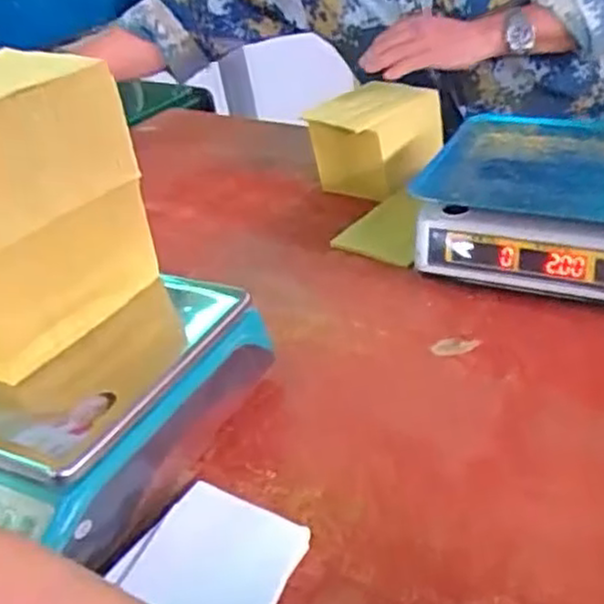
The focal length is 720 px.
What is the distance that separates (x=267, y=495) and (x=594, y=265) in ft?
1.235

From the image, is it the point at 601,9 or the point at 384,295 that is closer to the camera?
the point at 384,295

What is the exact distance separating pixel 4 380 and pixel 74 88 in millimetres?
237

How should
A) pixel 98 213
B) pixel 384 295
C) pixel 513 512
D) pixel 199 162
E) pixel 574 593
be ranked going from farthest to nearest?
pixel 199 162 → pixel 384 295 → pixel 98 213 → pixel 513 512 → pixel 574 593

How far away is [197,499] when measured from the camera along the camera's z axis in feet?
1.876

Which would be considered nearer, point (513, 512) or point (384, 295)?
point (513, 512)

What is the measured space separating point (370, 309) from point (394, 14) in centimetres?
51.5

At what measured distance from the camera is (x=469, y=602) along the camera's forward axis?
1.572ft

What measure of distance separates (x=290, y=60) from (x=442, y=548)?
1308 millimetres

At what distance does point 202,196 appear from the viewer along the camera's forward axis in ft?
3.376

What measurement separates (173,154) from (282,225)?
0.307 m

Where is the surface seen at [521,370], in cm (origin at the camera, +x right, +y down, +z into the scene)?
(20.0, 6.2, 63.2)

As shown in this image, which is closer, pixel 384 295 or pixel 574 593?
pixel 574 593

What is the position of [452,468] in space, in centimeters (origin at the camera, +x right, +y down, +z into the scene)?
(12.2, 13.3, 56.7)

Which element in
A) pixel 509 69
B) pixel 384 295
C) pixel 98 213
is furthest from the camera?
pixel 509 69

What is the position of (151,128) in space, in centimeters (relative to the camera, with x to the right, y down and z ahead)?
(-25.8, -30.8, 129.9)

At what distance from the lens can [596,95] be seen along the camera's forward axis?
1.031 meters

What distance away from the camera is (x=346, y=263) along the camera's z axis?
86.6 cm

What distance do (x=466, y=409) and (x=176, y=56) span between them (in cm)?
75.3

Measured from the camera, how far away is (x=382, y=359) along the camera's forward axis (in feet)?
2.287

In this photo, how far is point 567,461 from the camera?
1.791 feet

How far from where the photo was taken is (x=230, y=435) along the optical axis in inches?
25.39

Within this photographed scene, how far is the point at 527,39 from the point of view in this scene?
0.907 m
